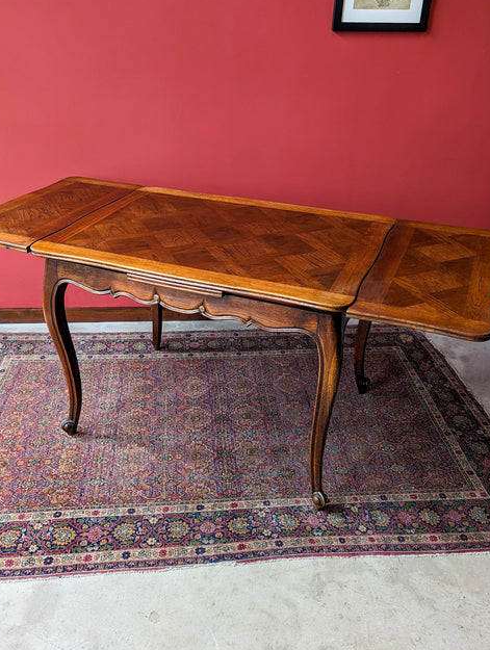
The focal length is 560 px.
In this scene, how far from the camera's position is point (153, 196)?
227 cm

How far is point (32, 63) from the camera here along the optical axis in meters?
2.46

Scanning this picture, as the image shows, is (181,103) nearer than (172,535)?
No

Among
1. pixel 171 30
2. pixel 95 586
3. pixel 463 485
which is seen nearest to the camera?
pixel 95 586

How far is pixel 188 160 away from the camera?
270 cm

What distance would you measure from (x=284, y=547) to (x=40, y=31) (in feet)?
7.60

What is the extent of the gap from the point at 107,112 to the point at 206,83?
1.56 ft

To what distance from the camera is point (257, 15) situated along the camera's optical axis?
2.41m

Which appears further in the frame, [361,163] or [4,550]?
[361,163]

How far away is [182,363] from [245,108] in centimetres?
123

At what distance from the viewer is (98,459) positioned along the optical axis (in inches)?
81.9

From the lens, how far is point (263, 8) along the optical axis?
2.40 m

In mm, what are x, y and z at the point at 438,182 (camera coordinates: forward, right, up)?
(2773, 949, 700)

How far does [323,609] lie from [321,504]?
1.17ft

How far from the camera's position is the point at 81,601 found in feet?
5.21

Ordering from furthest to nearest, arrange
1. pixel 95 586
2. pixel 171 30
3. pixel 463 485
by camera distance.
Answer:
pixel 171 30, pixel 463 485, pixel 95 586

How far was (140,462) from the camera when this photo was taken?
81.6 inches

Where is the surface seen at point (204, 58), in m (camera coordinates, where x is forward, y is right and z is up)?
(2.49, -0.18, 1.19)

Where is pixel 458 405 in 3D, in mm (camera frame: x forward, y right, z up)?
(2422, 912, -343)

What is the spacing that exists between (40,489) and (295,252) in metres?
1.21

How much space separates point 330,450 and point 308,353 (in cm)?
68

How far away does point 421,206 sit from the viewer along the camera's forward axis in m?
2.83

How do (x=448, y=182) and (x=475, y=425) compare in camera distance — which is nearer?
(x=475, y=425)
